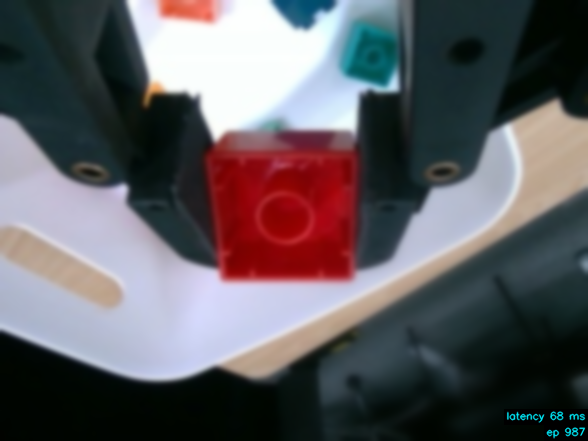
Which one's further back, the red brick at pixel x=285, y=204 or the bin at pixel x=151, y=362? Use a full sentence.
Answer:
Between the red brick at pixel x=285, y=204 and the bin at pixel x=151, y=362, the object deeper in the scene is the bin.
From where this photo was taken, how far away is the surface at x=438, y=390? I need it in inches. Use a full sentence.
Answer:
From the viewpoint of this photo, the surface at x=438, y=390 is 84.1 inches away.
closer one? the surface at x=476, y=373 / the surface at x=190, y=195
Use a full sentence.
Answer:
Comparing the surface at x=476, y=373 and the surface at x=190, y=195, the smaller distance from the camera belongs to the surface at x=190, y=195.
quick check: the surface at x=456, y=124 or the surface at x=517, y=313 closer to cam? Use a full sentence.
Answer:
Between the surface at x=456, y=124 and the surface at x=517, y=313, the one that comes first in depth is the surface at x=456, y=124.
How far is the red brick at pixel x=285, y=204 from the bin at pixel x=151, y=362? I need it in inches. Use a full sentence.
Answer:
The straight-line distance between the red brick at pixel x=285, y=204 and the bin at pixel x=151, y=362 is 8.1 inches.
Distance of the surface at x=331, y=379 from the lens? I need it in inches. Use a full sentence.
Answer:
From where the picture was taken, the surface at x=331, y=379 is about 80.5 inches away.
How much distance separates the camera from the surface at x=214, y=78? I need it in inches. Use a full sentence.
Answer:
Along the camera's viewing axis, the surface at x=214, y=78 is 10.9 inches out.
